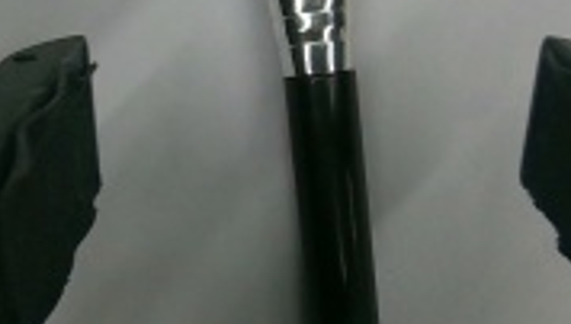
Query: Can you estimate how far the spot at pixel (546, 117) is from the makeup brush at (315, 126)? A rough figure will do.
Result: 4cm
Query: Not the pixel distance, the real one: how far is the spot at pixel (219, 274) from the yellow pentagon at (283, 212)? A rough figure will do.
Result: This image doesn't seem to have a yellow pentagon in it.
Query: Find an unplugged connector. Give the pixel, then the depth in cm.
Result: No unplugged connector in view, so I can't say.
